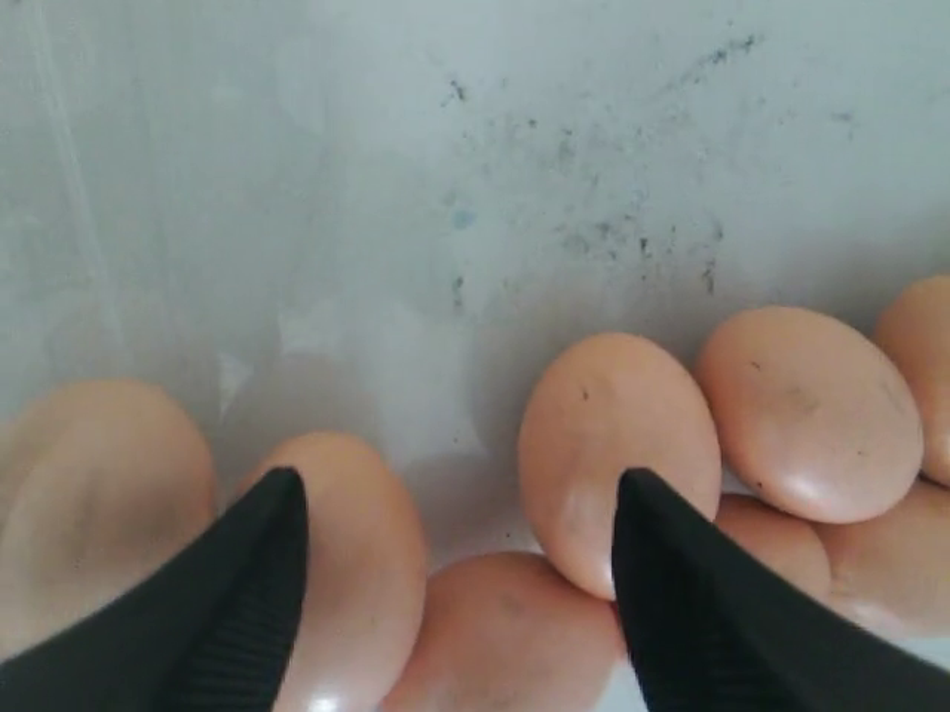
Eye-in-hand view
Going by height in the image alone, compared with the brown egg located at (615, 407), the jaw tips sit lower.
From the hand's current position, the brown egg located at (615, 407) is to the right.
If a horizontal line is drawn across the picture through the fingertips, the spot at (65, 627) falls below it.
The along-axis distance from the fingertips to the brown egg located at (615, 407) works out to 3.2 cm.
